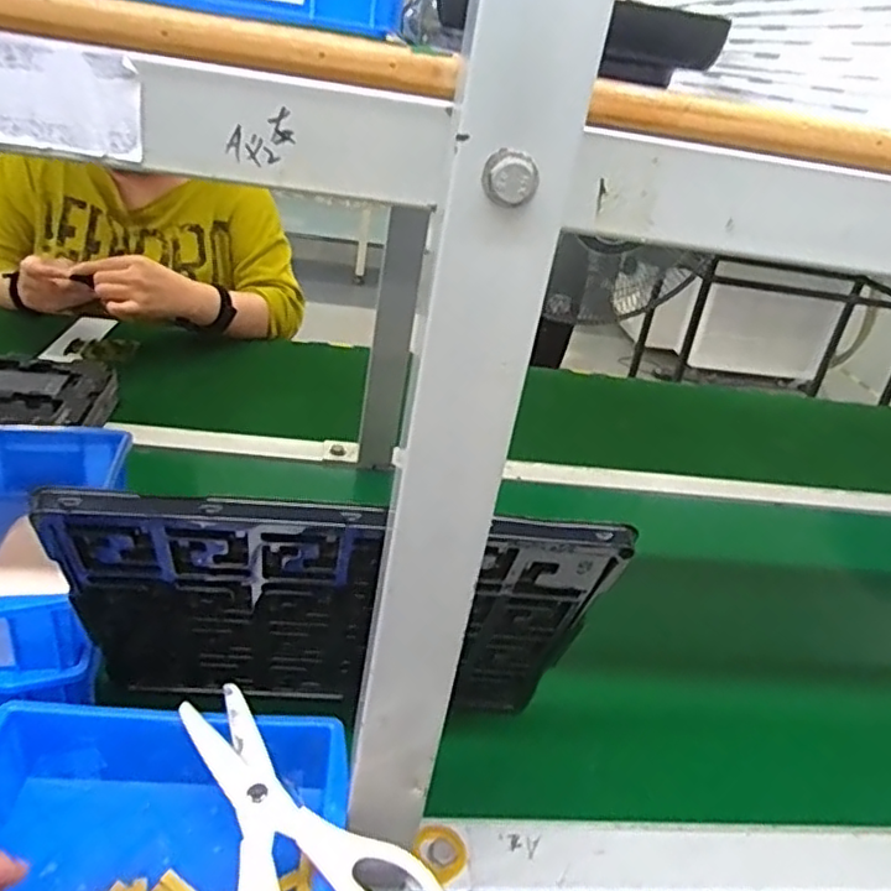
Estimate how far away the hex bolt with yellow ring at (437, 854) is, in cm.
42.5
